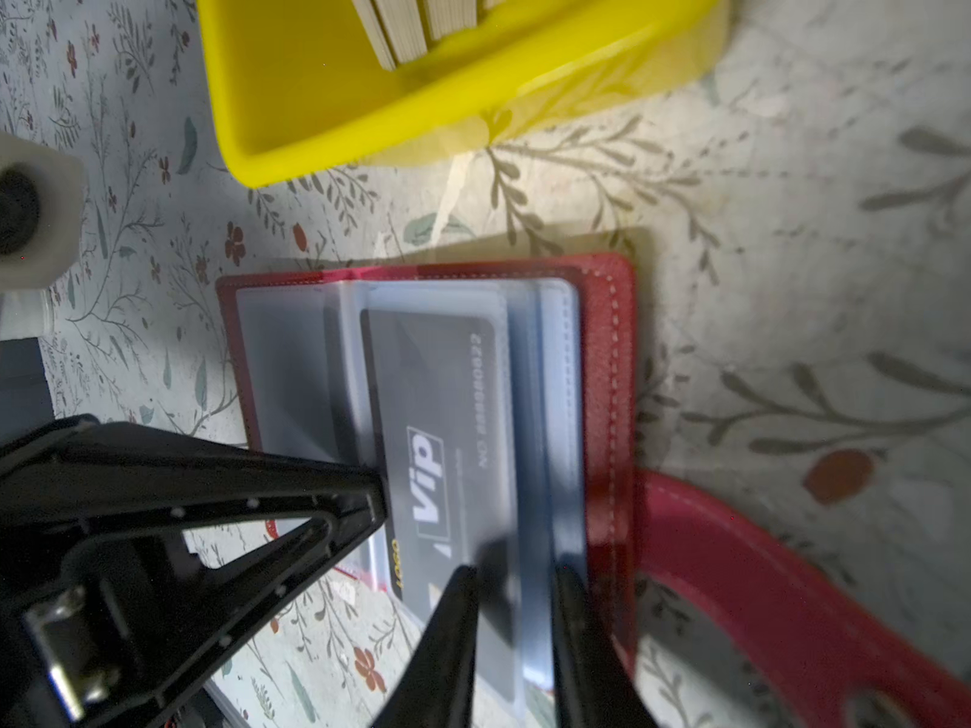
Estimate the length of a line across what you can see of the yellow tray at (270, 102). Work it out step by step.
Physical size ≈ 8.3 cm
Edges: (210, 93), (651, 93)
Size in pixels = 651 - 210 = 441 px
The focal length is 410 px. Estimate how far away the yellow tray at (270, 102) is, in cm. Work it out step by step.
Distance from the camera = focal length * physical size / size in pixels = 410 * 8.3 / 441 = 7.7 cm
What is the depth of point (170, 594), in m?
0.11
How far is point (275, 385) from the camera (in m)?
0.15
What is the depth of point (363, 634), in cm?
16.0
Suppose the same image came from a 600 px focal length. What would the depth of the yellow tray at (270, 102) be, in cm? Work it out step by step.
Distance from the camera = focal length * physical size / size in pixels = 600 * 8.3 / 441 = 11.3 cm
